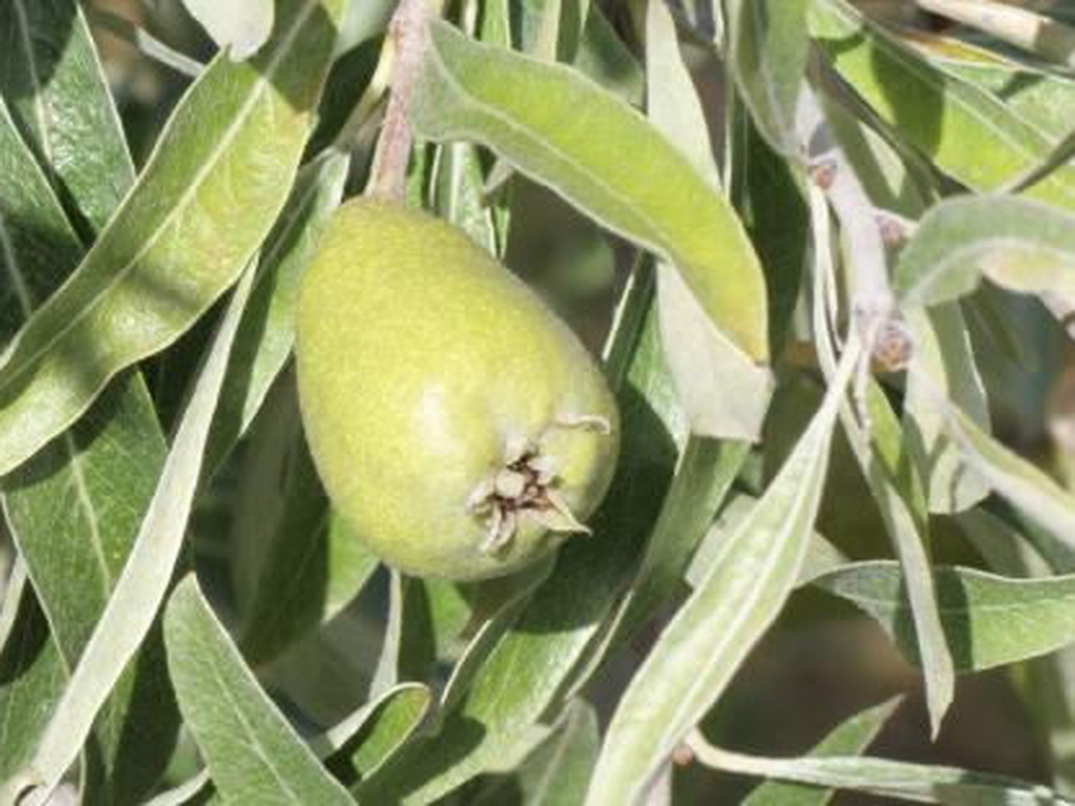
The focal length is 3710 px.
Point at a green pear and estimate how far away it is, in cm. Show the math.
Pixel: (445, 399)
Edge pixels: (337, 213), (536, 559)
Size in the image = sqrt((536 - 337)**2 + (559 - 213)**2) = 399 px
Physical size ~ 2.8 cm
Distance from the camera = focal length * physical size / size in the image = 3710 * 2.8 / 399 = 26.0 cm
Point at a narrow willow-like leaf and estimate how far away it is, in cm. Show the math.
Pixel: (890, 494)
Edge pixels: (812, 189), (936, 727)
Size in the image = sqrt((936 - 812)**2 + (727 - 189)**2) = 552 px
Physical size ~ 4.1 cm
Distance from the camera = focal length * physical size / size in the image = 3710 * 4.1 / 552 = 27.6 cm
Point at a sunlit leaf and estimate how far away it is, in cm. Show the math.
Pixel: (595, 169)
Edge pixels: (432, 42), (763, 293)
Size in the image = sqrt((763 - 432)**2 + (293 - 42)**2) = 415 px
Physical size ~ 2.9 cm
Distance from the camera = focal length * physical size / size in the image = 3710 * 2.9 / 415 = 25.9 cm
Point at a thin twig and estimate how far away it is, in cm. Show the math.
Pixel: (856, 236)
Edge pixels: (807, 83), (897, 368)
Size in the image = sqrt((897 - 807)**2 + (368 - 83)**2) = 299 px
Physical size ~ 2.2 cm
Distance from the camera = focal length * physical size / size in the image = 3710 * 2.2 / 299 = 27.3 cm
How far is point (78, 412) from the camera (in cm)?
28.0
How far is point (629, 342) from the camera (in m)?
0.294
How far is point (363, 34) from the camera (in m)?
0.302
